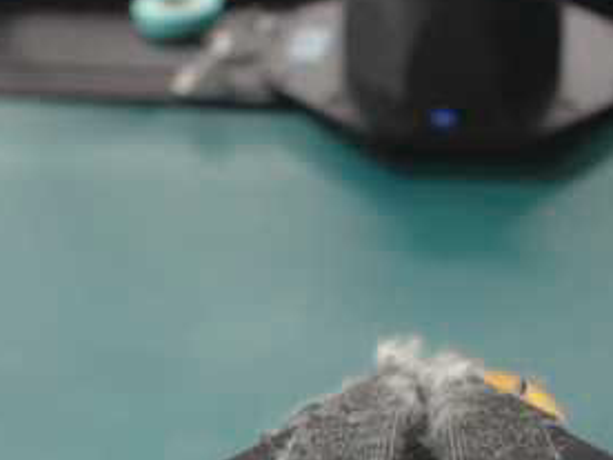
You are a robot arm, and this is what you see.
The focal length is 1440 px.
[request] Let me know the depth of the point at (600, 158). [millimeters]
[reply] ~691 millimeters.
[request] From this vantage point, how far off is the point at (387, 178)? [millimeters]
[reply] ~681 millimeters.
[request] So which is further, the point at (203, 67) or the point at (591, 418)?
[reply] The point at (203, 67).
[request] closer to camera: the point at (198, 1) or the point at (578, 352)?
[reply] The point at (578, 352).
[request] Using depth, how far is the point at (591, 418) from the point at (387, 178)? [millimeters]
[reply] ~207 millimeters.
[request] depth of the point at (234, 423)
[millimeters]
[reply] ~521 millimeters.
